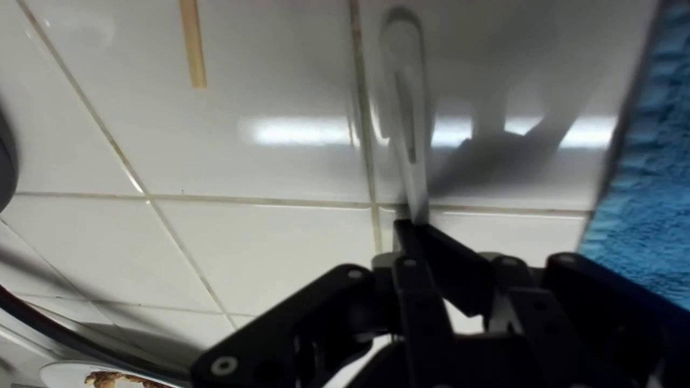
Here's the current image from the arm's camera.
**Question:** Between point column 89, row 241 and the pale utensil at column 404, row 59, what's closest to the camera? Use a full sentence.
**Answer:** Between the pale utensil at column 404, row 59 and point column 89, row 241, the nearer to the camera turns out to be the pale utensil at column 404, row 59.

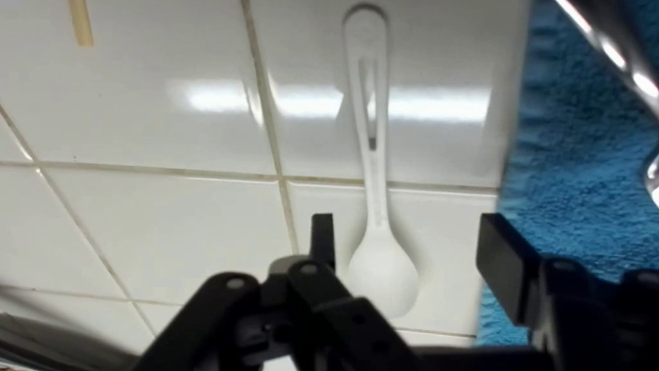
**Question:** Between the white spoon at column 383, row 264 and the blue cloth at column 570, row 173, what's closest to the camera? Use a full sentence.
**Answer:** Between the blue cloth at column 570, row 173 and the white spoon at column 383, row 264, the nearer to the camera turns out to be the blue cloth.

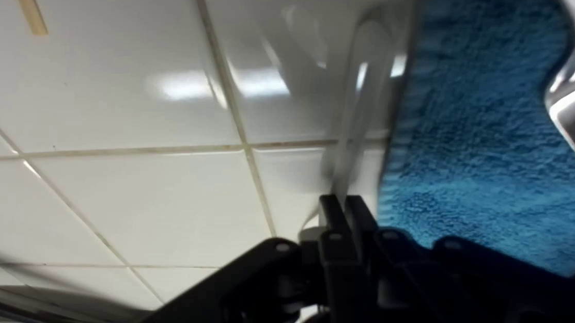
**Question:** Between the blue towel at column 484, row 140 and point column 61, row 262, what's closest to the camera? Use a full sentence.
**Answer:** Between point column 61, row 262 and the blue towel at column 484, row 140, the nearer to the camera turns out to be the blue towel at column 484, row 140.

